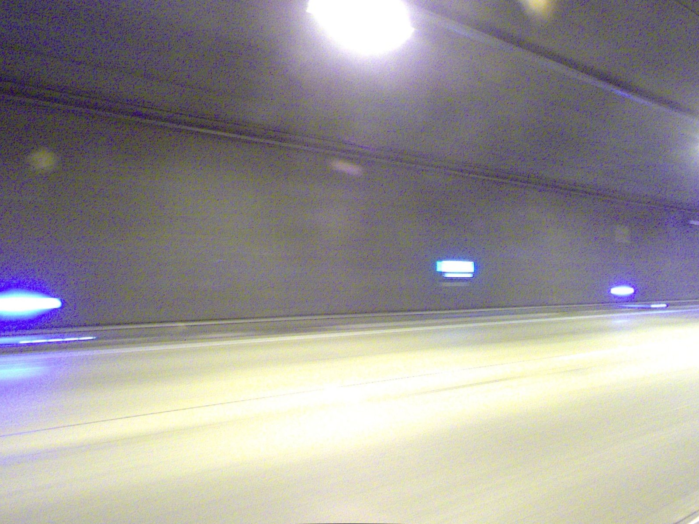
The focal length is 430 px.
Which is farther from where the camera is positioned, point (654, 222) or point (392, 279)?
point (654, 222)

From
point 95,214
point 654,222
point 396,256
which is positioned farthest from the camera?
point 654,222

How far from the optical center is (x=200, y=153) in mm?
9608

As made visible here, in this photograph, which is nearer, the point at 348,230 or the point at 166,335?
the point at 166,335

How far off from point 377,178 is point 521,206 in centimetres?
597

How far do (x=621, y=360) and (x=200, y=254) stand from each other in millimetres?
8215

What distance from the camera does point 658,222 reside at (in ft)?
63.2

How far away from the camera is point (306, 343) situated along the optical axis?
7.85 m

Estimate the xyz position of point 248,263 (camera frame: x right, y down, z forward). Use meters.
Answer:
(-2.35, 0.05, 10.02)

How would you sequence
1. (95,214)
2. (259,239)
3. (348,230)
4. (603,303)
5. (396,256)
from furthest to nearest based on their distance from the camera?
(603,303) > (396,256) > (348,230) > (259,239) > (95,214)

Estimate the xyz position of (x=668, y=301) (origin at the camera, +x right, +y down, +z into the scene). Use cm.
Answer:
(1327, 157, 1775)

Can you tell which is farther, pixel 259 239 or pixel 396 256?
pixel 396 256

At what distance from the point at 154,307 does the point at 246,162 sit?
3712 millimetres

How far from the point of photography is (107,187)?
865 centimetres

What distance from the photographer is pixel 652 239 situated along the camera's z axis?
19.1 m

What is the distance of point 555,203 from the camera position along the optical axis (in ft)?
51.9

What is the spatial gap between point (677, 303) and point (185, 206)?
63.5ft

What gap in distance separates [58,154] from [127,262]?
229 cm

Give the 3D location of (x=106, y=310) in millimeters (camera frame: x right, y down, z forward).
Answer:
(-4798, 921, 8552)

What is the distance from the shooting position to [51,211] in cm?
817

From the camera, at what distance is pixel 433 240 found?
12.8 m

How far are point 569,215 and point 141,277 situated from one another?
48.0ft

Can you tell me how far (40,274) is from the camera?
802 centimetres
